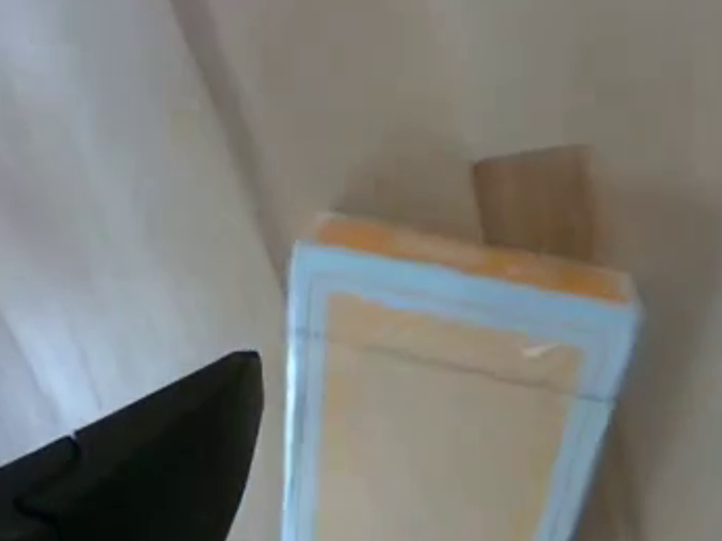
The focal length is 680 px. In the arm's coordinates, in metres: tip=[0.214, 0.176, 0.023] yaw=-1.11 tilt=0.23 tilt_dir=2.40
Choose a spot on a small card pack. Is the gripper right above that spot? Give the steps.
Small card pack: pixel (456, 423)
Going straight down, the gripper lands at: (509, 322)
Error right in the picture ≈ -0.010 m
Error up in the picture ≈ -0.025 m
Picture right, in the arm's axes = (cos(yaw), sin(yaw)) = (cos(-1.11), sin(-1.11)) = (0.445, -0.896)
Picture up, in the arm's axes = (-sin(yaw), cos(yaw)) = (0.896, 0.445)
Move = error right · picture right + error up · picture up = -0.010 · (0.445, -0.896) + (-0.025) · (0.896, 0.445) = (-0.027, -0.002) m
New position = tip + move = (0.214, 0.176) + (-0.027, -0.002) = (0.187, 0.174) m
Distance to move = √((-0.027)² + (-0.002)²) = 0.027 m
Lined up (within 0.02 m)? 0.027 ≥ 0.02, so no
